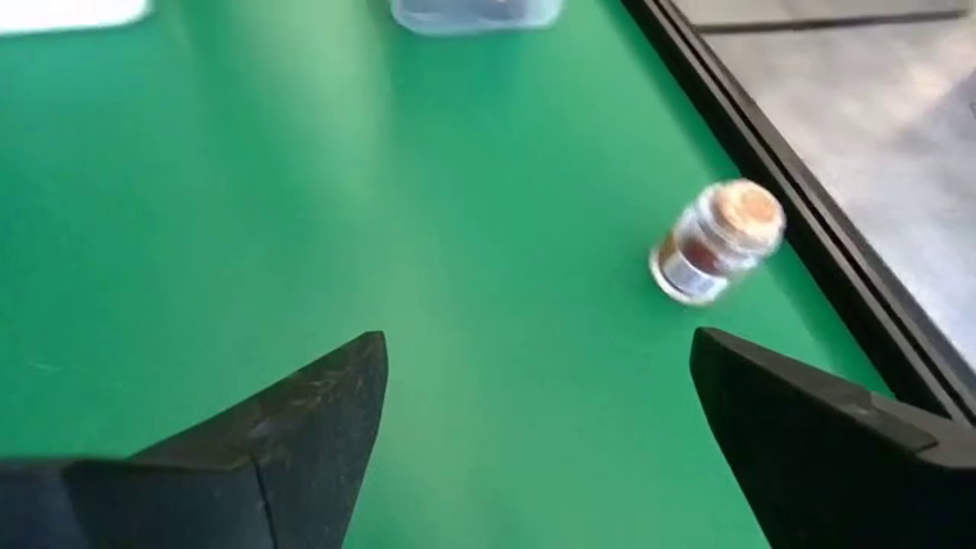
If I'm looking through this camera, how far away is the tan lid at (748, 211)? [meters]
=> Around 0.213 meters.
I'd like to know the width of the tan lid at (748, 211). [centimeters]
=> That'd be about 3.1 centimeters.
